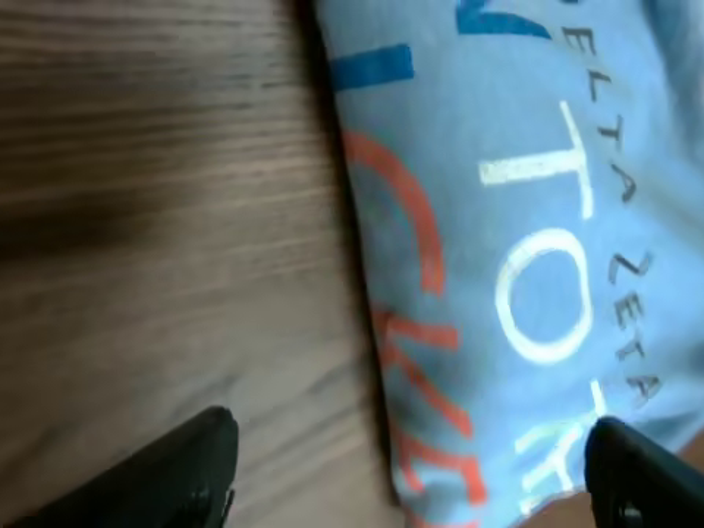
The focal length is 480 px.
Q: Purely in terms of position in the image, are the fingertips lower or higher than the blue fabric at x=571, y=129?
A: lower
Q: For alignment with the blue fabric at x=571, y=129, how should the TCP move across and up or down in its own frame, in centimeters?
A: right by 4.3, then up by 4.8
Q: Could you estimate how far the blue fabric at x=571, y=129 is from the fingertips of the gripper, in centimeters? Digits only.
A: 9.0
